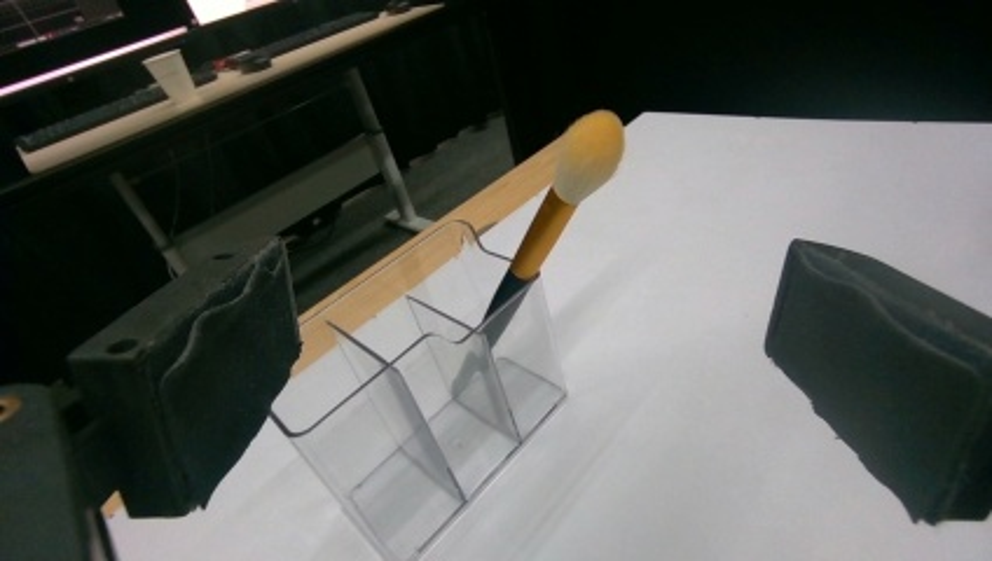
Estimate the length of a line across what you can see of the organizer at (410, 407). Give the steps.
Physical size ≈ 11.6 cm
Opposite edges: (340, 298), (504, 461)
Size in the image = sqrt((504 - 340)^2 + (461 - 298)^2) = 231 px
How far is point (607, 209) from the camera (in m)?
0.440
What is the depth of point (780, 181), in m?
0.407
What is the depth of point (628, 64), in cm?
117.1
